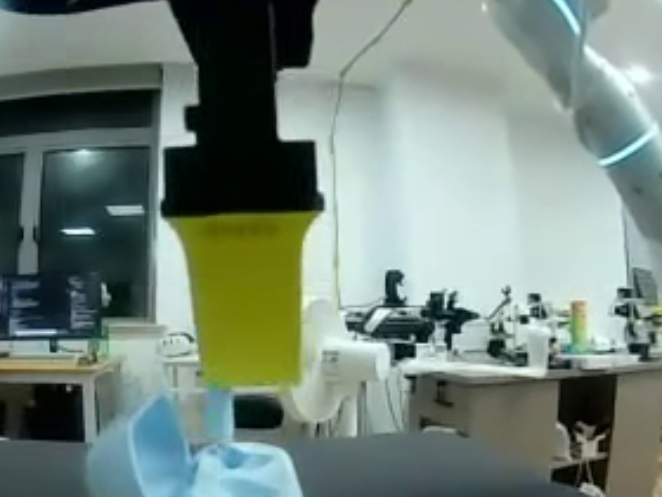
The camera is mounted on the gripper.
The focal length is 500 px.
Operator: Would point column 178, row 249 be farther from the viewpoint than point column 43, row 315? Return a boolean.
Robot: true
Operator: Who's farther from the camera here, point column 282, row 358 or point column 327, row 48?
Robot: point column 327, row 48
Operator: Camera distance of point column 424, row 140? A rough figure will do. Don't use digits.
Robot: ten feet
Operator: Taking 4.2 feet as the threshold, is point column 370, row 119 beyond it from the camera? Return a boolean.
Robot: true
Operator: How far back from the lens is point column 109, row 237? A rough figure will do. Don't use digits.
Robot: nine feet
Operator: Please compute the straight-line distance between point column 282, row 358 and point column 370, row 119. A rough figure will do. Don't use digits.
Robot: ten feet
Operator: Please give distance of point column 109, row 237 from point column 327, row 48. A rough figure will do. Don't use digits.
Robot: six feet
